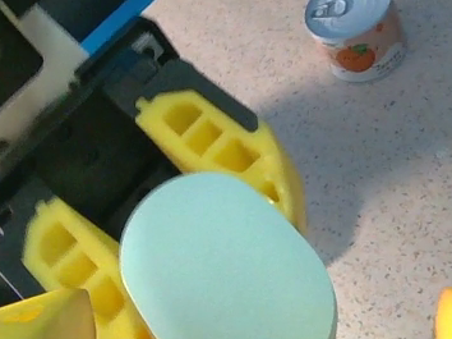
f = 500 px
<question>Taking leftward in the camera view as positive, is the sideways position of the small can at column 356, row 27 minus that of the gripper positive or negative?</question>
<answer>negative</answer>
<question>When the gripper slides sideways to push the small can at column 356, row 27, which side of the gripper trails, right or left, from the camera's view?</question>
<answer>left</answer>
